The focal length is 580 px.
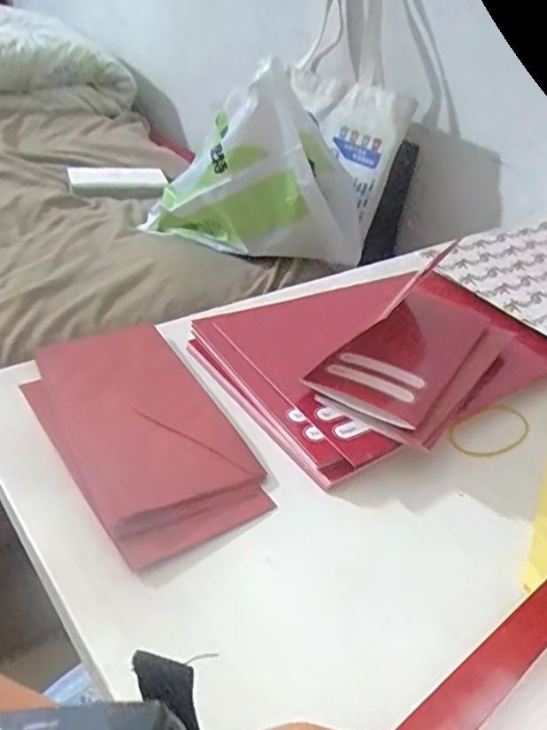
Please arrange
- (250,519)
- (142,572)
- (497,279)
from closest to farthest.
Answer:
1. (142,572)
2. (250,519)
3. (497,279)

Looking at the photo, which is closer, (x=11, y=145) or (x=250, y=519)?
(x=250, y=519)

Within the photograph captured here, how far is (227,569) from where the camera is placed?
0.319m

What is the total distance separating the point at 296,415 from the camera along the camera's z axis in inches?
15.54

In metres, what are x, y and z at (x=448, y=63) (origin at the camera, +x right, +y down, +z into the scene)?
(0.258, -0.445, 0.861)

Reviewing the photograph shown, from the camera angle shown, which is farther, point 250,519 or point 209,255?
point 209,255

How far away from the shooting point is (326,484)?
14.24 inches

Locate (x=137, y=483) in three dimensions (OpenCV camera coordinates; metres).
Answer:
(-0.079, 0.069, 0.342)

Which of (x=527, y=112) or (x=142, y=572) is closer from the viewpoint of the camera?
(x=142, y=572)

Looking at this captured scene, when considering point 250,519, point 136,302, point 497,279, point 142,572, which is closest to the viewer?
point 142,572

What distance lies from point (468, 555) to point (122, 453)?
221 millimetres

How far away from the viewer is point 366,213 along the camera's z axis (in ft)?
2.884

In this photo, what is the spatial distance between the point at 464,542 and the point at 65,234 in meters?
0.736

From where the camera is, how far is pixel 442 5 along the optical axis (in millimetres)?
832

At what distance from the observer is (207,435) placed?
14.96 inches

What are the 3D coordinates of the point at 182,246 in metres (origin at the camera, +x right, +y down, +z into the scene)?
(-0.134, -0.174, 0.862)

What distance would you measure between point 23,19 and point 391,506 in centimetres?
140.8

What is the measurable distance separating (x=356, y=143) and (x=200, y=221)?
0.258m

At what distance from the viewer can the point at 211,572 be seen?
31.5cm

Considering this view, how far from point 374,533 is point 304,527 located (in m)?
0.045

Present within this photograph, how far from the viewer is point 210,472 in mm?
358

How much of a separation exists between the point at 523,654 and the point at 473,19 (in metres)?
0.846

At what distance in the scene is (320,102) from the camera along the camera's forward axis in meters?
0.902
